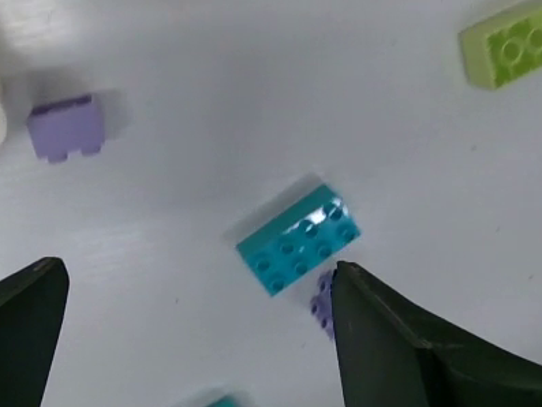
Which is more close to camera, the lavender brick near (66, 127) or the lime brick near (514, 43)?
the lavender brick
How far away does the spot at pixel (539, 112) sit from the point where this was shot?
343 millimeters
Please determine how far apart the lavender brick near (66, 127) and the spot at pixel (66, 325) are.
125 millimeters
What's the camera's distance to the teal brick near (299, 238)?
300 millimeters
For this image, determine the depth of the spot at pixel (272, 242).
297 millimeters
Looking from the camera, how much further away is the spot at pixel (535, 127) than the spot at pixel (186, 96)?
72 millimeters
